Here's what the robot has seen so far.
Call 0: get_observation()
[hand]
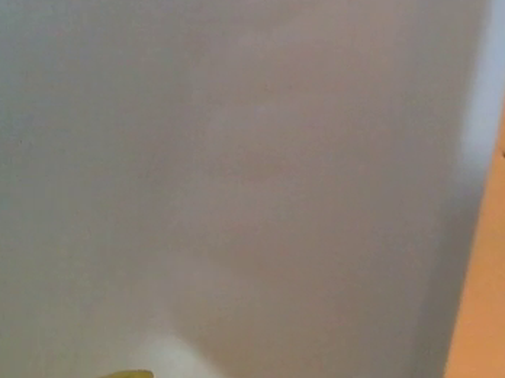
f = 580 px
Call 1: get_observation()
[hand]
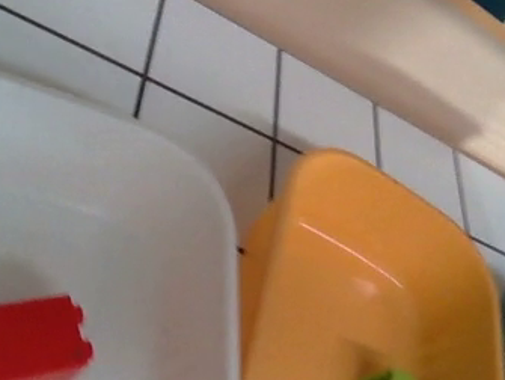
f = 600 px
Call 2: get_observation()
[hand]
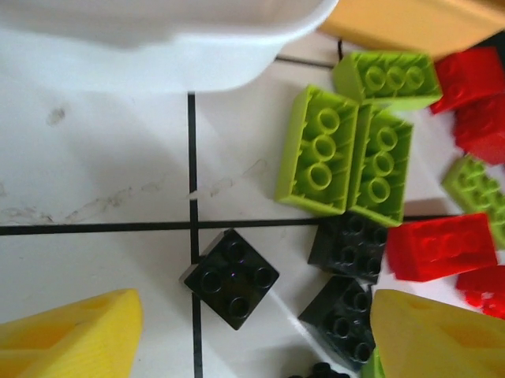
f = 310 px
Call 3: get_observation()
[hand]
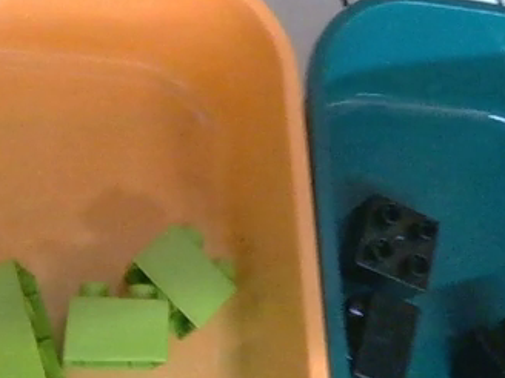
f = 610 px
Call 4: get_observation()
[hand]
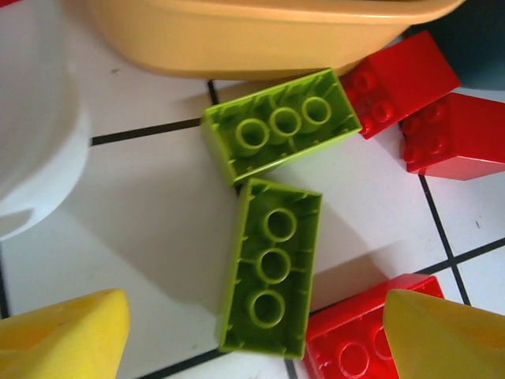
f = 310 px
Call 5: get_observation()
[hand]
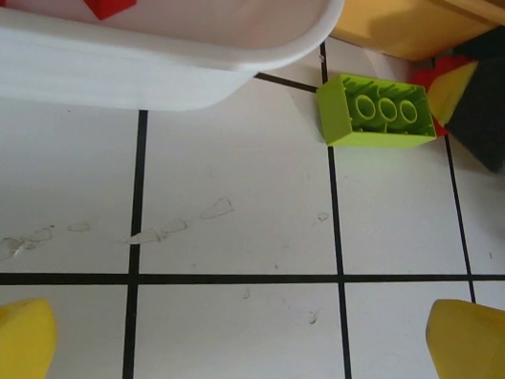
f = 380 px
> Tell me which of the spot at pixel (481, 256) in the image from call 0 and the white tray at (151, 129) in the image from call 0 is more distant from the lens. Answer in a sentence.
The spot at pixel (481, 256) in the image from call 0 is further.
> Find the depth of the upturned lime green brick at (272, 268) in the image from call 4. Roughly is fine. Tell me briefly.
Estimated at 12 cm.
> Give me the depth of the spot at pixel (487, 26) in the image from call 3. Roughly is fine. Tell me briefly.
25 cm or so.
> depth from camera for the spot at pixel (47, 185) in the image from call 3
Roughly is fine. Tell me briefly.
Around 23 cm.
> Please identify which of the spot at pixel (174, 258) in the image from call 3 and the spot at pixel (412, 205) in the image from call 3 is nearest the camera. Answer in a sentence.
The spot at pixel (174, 258) in the image from call 3 is in front.
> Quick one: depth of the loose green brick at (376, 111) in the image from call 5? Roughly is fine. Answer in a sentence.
The loose green brick at (376, 111) in the image from call 5 sits about 20 cm away.
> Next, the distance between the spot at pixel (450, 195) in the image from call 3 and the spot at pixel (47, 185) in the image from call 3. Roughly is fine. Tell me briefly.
Straight line: 17 cm.
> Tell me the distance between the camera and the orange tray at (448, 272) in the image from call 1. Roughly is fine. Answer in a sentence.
The orange tray at (448, 272) in the image from call 1 sits about 39 cm away.
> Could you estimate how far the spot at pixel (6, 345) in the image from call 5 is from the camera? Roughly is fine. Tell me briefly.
Looks like 7 cm.
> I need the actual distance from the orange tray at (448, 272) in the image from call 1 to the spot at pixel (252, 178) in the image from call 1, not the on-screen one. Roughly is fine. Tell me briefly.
14 cm
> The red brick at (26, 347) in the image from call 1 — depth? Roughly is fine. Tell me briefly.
Looks like 23 cm.
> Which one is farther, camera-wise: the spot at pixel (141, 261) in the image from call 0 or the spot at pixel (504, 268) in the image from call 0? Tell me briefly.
the spot at pixel (504, 268) in the image from call 0
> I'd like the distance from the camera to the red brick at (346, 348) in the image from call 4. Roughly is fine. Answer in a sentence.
I'd estimate 12 cm.
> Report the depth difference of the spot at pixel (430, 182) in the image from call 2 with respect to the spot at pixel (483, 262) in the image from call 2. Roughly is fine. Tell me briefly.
Around 3 cm, I think.
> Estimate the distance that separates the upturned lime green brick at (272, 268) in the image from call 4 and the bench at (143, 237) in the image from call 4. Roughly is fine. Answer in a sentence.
My estimate is 6 cm.
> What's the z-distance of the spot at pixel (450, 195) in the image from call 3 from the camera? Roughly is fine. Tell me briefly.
Around 28 cm.
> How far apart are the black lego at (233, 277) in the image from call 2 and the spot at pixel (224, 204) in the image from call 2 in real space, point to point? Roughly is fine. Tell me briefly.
About 4 cm, straight-line.
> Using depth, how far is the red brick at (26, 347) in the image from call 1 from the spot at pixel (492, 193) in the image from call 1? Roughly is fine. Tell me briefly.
Estimated: 46 cm.
